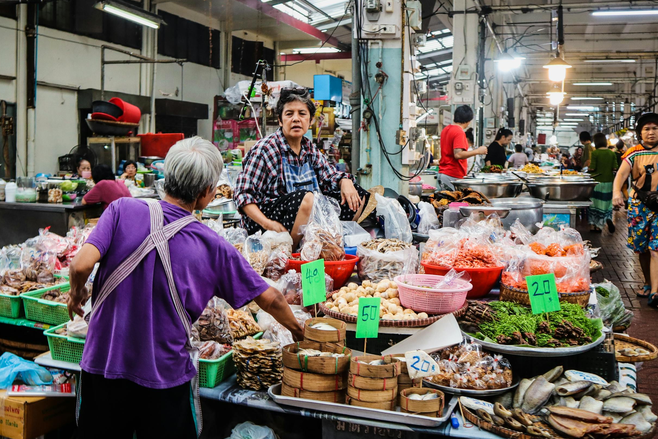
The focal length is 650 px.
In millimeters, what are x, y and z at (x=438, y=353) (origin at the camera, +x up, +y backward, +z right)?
(-616, -2926, 502)

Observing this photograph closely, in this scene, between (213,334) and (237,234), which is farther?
(237,234)

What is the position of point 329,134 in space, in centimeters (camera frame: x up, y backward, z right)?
(172, -1329, 1)

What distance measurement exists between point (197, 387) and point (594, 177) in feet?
38.1

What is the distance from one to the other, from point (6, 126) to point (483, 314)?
11.8 meters

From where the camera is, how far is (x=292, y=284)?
3.61 meters

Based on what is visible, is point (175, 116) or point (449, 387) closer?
point (449, 387)

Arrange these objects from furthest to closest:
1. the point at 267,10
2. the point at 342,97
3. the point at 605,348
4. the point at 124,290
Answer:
the point at 267,10, the point at 342,97, the point at 605,348, the point at 124,290

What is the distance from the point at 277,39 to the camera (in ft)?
71.4

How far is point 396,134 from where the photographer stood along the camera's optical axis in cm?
752

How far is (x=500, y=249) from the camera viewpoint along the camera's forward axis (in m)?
3.79

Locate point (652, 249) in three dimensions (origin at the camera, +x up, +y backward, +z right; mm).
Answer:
(-315, -6782, 3476)

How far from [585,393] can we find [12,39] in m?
13.0

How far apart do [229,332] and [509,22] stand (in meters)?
18.7

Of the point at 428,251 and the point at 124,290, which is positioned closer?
the point at 124,290

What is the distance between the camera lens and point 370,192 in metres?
4.85

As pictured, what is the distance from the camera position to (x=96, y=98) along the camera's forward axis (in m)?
14.7

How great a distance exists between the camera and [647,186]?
6.66m

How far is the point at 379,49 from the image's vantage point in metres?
7.28

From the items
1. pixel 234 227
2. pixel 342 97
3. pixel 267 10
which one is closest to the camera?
pixel 234 227

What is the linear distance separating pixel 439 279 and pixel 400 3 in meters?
4.57

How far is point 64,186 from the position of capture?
31.6 ft

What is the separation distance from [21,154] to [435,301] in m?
12.0
